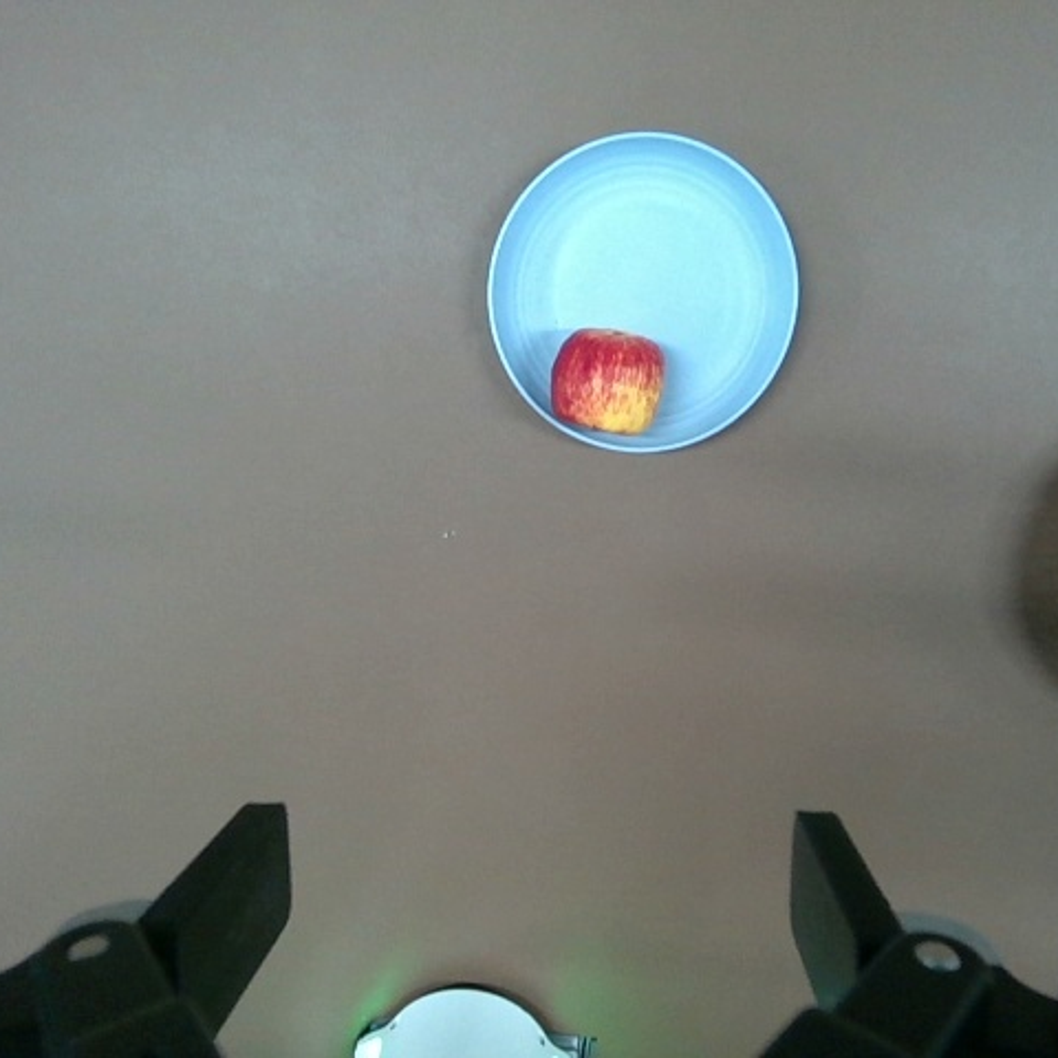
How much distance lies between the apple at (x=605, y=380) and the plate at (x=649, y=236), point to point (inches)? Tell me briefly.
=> Roughly 4.3 inches.
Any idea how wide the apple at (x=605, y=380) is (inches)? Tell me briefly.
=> Best guess: 2.6 inches.
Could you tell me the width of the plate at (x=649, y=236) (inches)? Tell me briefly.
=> I'd say 7.8 inches.
